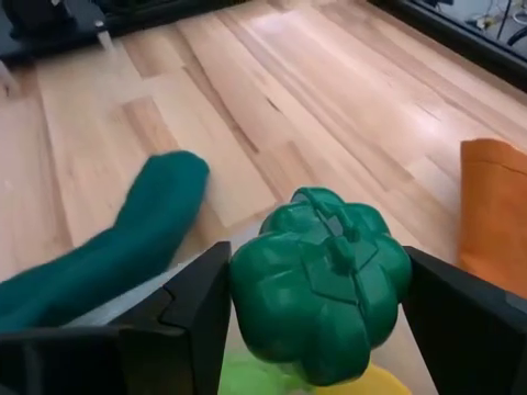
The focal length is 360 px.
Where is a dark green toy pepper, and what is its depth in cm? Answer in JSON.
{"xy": [316, 279], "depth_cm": 8.2}
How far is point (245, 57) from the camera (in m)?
0.376
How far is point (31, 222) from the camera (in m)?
0.250
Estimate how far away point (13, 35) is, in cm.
37.5
